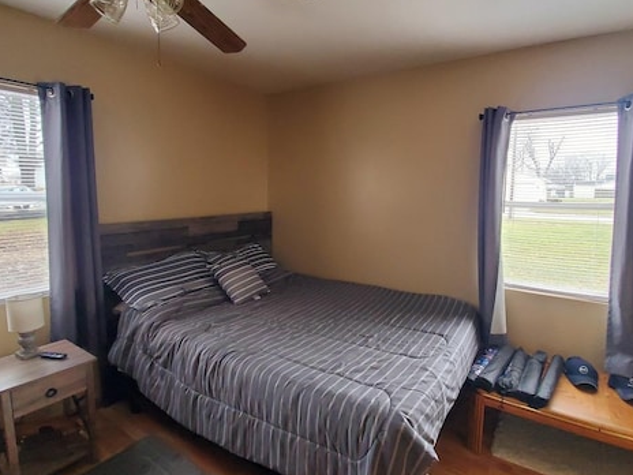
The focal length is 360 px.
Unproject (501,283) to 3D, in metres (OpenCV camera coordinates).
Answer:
(1.25, 0.30, 2.36)

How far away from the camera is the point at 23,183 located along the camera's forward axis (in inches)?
84.4

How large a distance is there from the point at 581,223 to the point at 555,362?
2.93ft

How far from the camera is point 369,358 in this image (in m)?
1.83

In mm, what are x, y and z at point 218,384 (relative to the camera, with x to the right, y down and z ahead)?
(-474, 717, 1829)

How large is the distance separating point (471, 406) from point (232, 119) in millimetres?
2927

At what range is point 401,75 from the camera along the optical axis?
275cm

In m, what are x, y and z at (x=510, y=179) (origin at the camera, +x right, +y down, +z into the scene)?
(1.35, -0.41, 2.40)

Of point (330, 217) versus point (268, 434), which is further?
point (330, 217)

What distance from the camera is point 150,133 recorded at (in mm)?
2678

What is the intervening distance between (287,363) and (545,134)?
2.15m

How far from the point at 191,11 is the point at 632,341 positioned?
2.82 metres

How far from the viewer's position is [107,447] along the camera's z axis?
2.19 metres

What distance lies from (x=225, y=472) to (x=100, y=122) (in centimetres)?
225

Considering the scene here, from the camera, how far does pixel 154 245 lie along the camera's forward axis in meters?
2.75

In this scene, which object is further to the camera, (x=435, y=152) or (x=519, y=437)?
(x=435, y=152)

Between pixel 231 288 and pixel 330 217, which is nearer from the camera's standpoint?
pixel 231 288

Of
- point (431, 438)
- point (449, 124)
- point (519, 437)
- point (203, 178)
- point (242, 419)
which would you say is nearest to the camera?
point (431, 438)

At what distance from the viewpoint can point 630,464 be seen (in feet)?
6.26

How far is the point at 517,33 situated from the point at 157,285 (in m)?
2.76

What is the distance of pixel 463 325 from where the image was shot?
223 centimetres

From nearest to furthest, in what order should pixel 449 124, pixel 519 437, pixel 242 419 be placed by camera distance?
pixel 242 419 < pixel 519 437 < pixel 449 124

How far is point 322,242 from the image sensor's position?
337 cm
